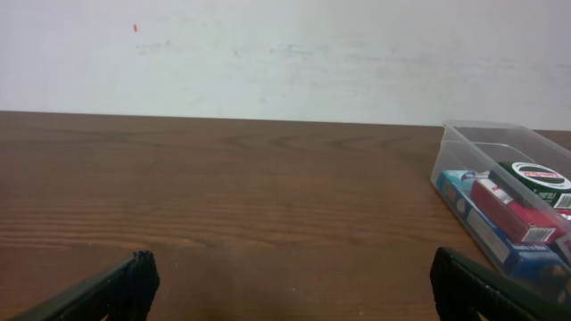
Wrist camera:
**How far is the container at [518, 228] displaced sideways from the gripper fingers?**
Right 242 millimetres

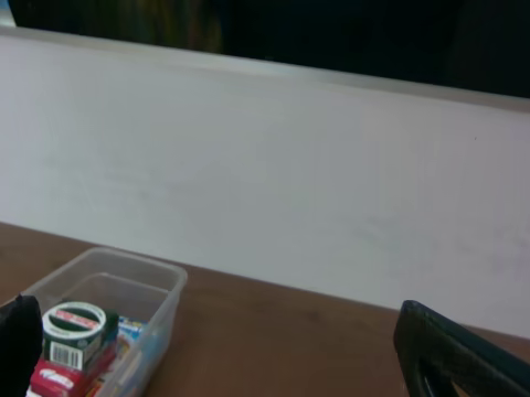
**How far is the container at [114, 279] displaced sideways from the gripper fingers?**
Left 129 millimetres

